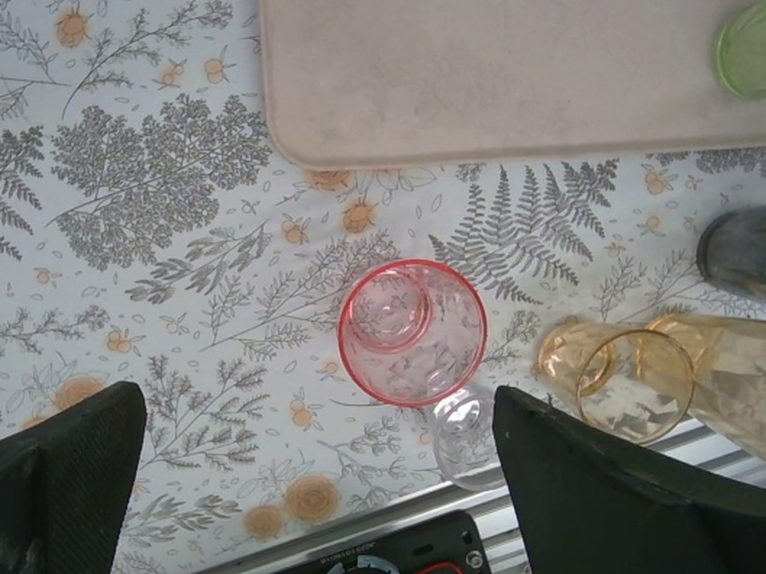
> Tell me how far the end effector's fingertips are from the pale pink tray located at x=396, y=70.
29.6 cm.
